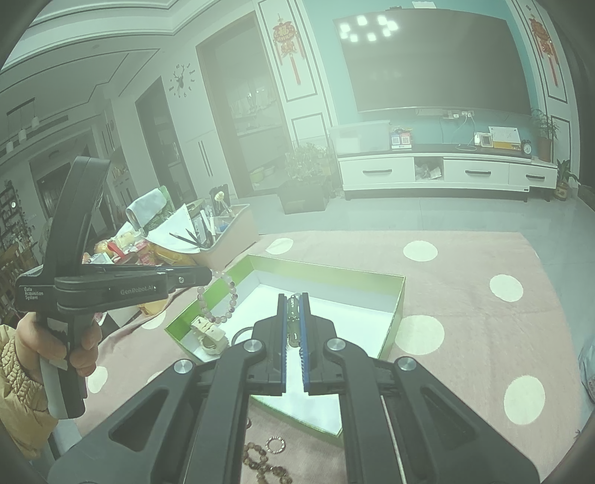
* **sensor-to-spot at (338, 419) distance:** 0.2 metres
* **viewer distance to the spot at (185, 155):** 2.8 metres
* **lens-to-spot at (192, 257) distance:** 0.5 metres
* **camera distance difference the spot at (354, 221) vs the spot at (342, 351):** 1.5 metres
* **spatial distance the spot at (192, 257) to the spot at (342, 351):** 0.5 metres
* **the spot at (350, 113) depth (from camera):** 1.8 metres
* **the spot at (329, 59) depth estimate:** 1.5 metres
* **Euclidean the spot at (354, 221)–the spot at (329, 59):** 1.5 metres
